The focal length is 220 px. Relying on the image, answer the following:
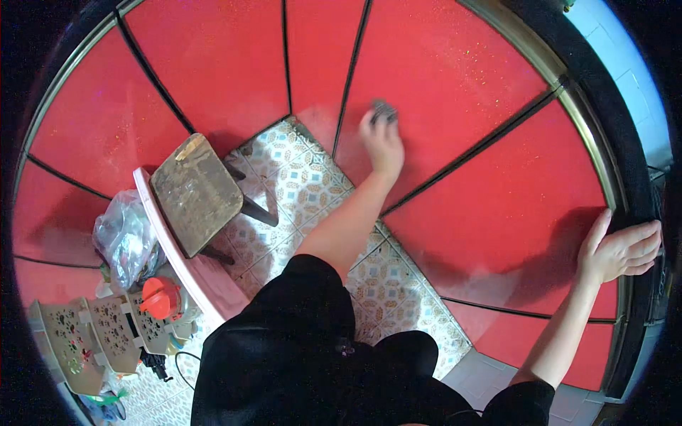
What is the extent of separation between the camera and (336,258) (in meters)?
0.325

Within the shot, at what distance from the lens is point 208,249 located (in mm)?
757

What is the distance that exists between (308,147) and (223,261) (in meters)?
0.600

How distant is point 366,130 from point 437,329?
889mm

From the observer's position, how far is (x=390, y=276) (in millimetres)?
856

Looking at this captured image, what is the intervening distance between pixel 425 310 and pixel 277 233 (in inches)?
27.60

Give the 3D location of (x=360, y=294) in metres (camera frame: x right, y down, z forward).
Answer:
(0.061, 0.310, 0.827)

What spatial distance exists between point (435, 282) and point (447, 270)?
0.074 metres

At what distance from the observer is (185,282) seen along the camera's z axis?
1.198 ft

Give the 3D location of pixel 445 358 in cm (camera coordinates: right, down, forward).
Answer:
(48.9, 69.0, 80.7)

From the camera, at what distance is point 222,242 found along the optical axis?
2.558ft

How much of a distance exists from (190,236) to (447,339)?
42.53 inches

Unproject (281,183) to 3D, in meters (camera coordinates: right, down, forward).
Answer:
(-0.256, -0.137, 0.856)

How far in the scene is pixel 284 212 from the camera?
841 millimetres

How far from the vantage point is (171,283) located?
1.448ft

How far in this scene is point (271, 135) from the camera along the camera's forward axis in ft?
2.899

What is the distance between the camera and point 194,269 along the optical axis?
0.432m
